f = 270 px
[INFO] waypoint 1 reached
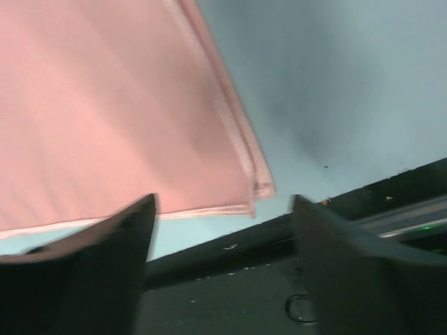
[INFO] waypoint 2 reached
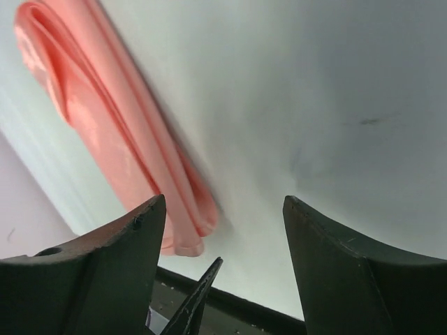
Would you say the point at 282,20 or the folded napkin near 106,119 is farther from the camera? the folded napkin near 106,119
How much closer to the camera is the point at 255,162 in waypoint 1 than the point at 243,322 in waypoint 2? 112 millimeters
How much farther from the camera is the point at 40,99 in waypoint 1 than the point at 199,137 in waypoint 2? 33 millimeters
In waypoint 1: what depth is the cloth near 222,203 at around 226 millimeters
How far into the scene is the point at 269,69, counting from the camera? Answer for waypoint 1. around 157 millimeters
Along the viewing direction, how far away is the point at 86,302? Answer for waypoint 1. around 74 millimeters
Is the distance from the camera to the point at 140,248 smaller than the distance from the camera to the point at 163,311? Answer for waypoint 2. yes
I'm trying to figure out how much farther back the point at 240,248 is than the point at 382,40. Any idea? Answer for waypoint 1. around 115 millimeters
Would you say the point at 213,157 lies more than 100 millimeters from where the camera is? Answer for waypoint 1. yes
